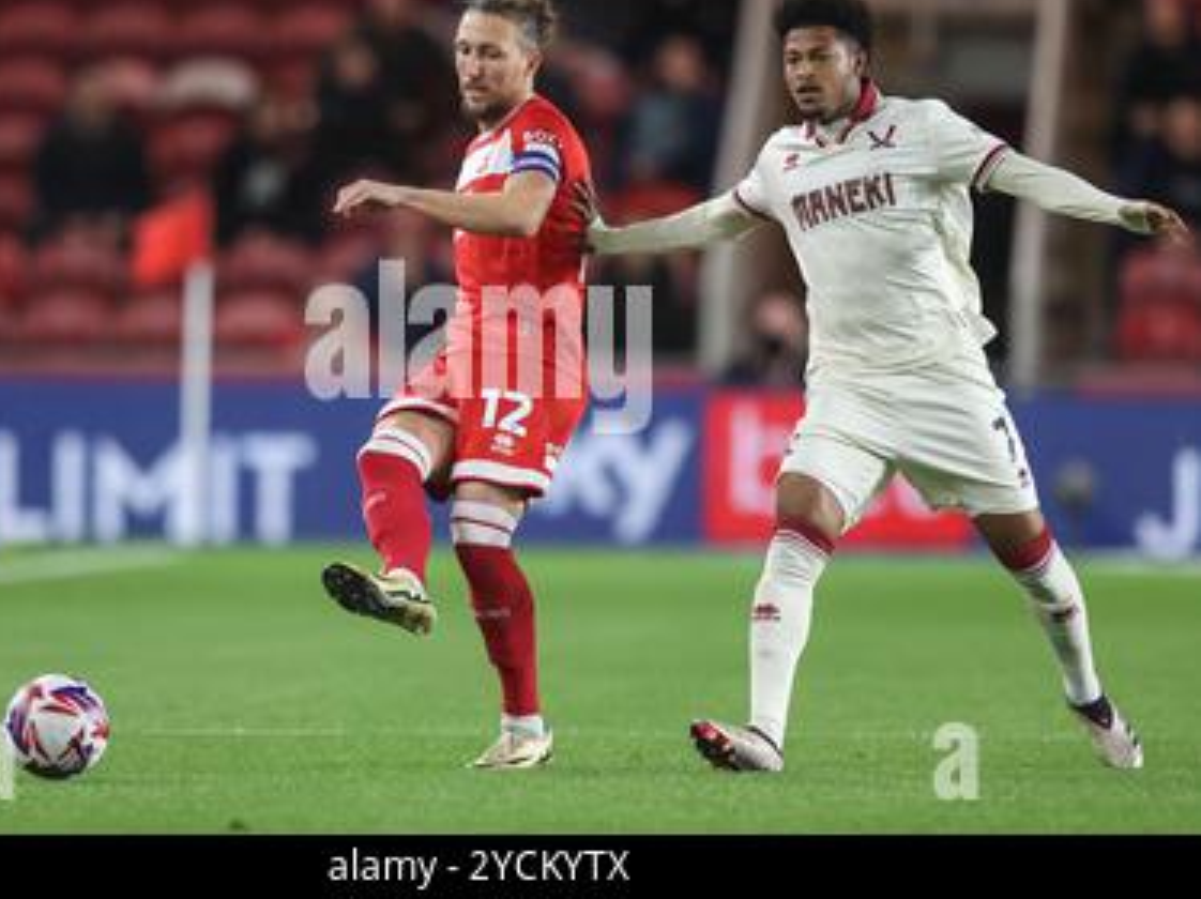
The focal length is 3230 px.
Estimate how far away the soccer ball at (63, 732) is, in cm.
848.4
